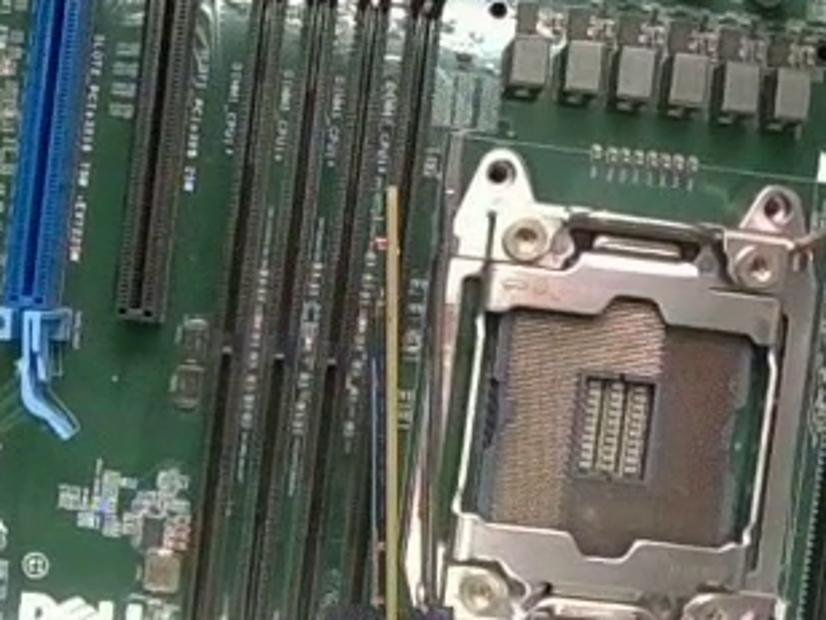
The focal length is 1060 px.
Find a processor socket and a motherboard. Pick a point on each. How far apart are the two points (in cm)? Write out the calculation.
Processor socket: pixel (623, 355), depth ≈ 20.9 cm
Motherboard: pixel (164, 167), depth ≈ 19.9 cm
Difference in the image plane ≈ 9.6 cm
Depth difference = 20.9 − 19.9 = 1.0 cm
Total distance = √(difference in the image plane² + depth difference²) = √(9.6² + 1.0²) = 9.7 cm
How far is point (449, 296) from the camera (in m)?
0.209
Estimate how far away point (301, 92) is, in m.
0.207
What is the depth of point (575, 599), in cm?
20.9
